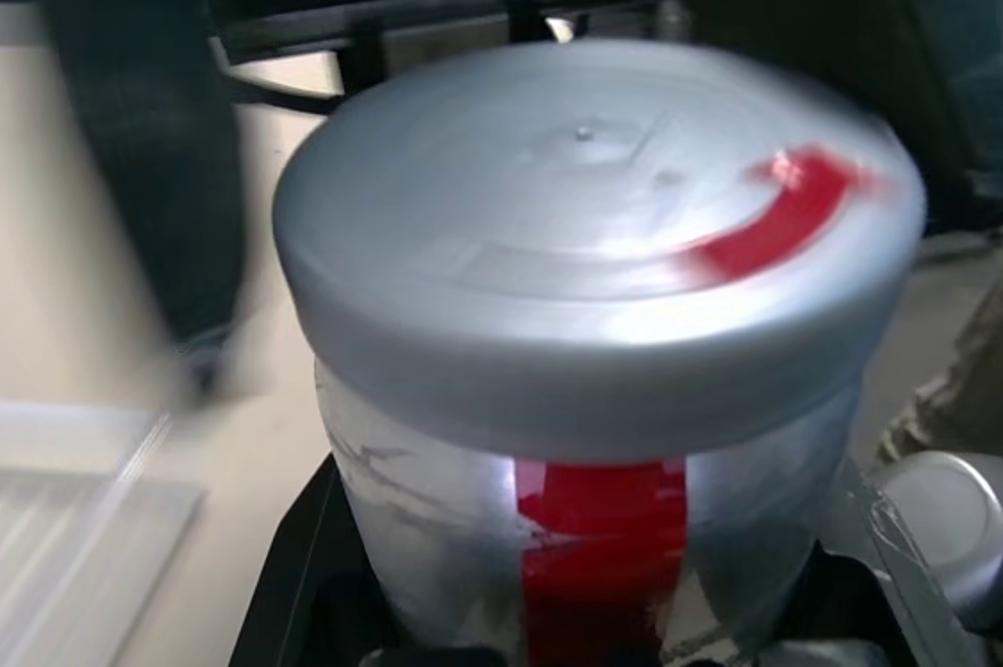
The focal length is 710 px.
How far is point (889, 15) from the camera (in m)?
0.076
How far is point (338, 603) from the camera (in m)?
0.080
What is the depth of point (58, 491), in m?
0.248
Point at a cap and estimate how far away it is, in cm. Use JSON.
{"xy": [589, 250], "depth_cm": 5.6}
